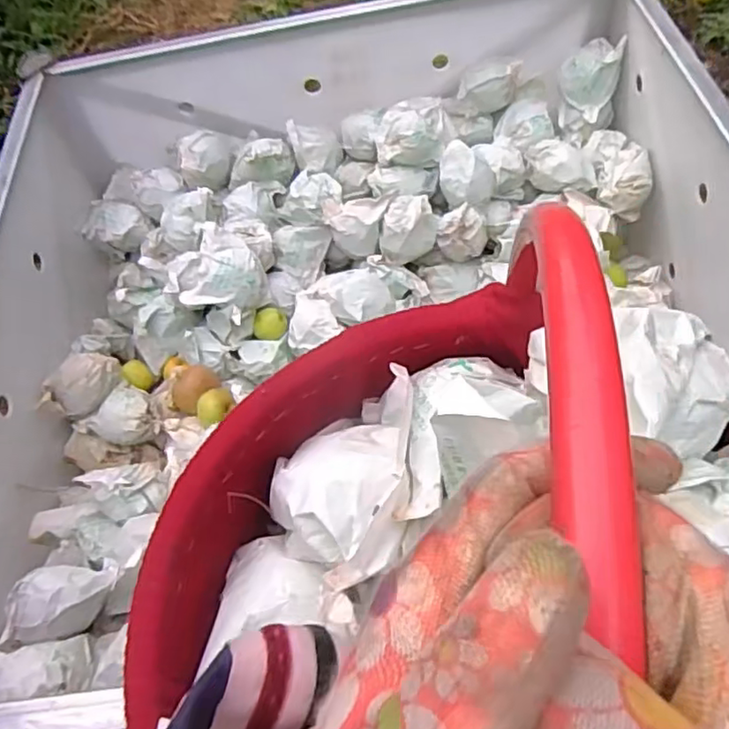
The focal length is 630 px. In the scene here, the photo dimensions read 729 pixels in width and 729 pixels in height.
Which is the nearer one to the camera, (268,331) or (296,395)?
(296,395)

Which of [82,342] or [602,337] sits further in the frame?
[82,342]

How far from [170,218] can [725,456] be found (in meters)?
0.92

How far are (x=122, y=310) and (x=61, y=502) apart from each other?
1.067 feet

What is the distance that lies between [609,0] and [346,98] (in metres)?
0.49

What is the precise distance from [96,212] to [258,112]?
35.0cm

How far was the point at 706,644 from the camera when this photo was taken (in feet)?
0.41

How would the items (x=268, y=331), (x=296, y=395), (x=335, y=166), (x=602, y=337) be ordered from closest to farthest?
(x=602, y=337)
(x=296, y=395)
(x=268, y=331)
(x=335, y=166)

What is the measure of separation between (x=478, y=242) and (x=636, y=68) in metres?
0.40

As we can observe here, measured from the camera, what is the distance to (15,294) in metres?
0.90

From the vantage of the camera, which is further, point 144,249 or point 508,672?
point 144,249

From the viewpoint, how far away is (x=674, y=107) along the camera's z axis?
926 millimetres

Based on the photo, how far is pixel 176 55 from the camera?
1106 millimetres

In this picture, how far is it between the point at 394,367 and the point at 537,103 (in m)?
0.94

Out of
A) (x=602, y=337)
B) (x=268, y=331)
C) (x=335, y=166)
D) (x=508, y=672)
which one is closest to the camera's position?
(x=508, y=672)

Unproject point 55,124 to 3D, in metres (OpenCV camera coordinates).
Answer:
(-0.547, -0.424, 1.111)

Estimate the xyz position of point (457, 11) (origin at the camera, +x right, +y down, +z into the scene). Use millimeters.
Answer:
(165, -626, 1115)

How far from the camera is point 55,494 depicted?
93.7 cm

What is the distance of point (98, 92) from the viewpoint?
1097 millimetres

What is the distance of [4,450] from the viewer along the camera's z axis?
0.83 metres

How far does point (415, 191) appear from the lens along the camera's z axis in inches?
42.77

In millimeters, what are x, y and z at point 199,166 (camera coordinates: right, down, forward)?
(-279, -336, 1065)

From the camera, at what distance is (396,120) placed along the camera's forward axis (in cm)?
106.4
